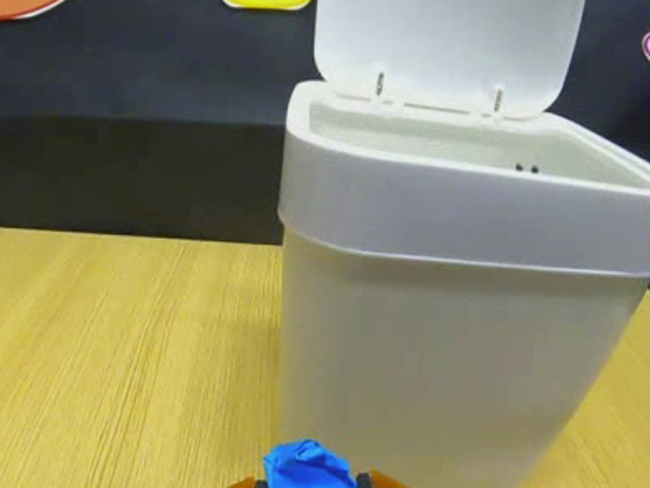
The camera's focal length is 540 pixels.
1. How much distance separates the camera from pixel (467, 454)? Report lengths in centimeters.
27.2 cm.
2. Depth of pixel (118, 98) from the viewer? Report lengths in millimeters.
598 mm.
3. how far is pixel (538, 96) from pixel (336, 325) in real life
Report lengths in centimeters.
24.6 cm.
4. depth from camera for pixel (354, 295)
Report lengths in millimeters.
226 mm.
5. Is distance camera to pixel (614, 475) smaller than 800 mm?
Yes.
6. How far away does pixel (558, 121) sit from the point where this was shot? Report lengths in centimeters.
34.6 cm.
